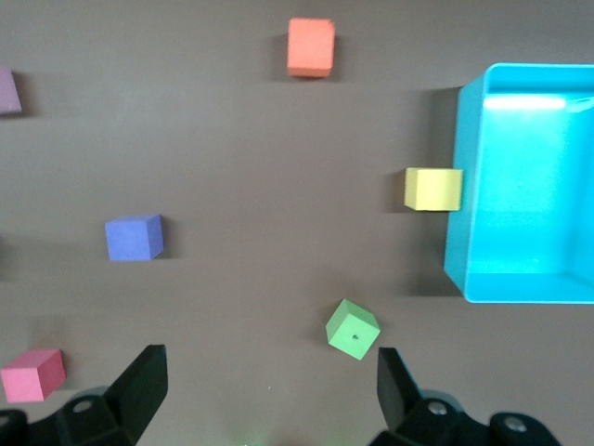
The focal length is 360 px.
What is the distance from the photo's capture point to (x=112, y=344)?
0.636 m

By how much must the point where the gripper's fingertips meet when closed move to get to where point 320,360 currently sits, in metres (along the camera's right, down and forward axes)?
(0.049, 0.184, 0.477)

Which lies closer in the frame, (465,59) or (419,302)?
(465,59)

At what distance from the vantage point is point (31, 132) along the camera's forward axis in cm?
56.3

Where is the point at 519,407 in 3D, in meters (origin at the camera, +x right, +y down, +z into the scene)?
(0.407, 0.339, 0.659)

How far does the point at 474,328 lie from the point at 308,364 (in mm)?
300

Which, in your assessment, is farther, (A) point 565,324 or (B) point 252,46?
(A) point 565,324

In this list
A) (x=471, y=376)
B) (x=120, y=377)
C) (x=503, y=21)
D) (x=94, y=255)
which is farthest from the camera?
(x=471, y=376)

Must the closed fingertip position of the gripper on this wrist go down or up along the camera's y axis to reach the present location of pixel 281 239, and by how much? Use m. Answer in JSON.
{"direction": "up", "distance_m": 0.035}

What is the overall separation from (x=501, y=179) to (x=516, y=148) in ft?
0.174

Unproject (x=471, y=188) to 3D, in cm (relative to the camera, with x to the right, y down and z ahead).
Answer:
(23.8, -5.0, 49.3)

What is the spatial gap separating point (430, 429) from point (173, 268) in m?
0.570

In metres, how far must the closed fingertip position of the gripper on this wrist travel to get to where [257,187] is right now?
0.436

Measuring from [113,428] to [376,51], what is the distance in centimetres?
56.9

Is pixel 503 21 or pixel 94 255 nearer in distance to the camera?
pixel 503 21

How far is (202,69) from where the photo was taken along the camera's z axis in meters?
0.544

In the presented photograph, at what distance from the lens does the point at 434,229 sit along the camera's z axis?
0.592m

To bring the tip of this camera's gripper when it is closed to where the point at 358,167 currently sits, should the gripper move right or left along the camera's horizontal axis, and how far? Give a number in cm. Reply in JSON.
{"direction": "right", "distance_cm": 10.5}

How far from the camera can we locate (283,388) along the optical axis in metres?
0.653

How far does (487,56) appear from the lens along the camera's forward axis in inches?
21.23

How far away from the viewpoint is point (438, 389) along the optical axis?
25.65 inches

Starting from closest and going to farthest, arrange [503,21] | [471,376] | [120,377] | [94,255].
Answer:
[120,377], [503,21], [94,255], [471,376]

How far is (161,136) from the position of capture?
0.564m

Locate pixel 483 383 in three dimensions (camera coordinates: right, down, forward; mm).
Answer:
(335, 289, 649)

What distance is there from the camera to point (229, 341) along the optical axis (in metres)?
0.634

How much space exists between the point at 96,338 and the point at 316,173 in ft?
1.596

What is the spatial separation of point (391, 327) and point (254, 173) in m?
0.354
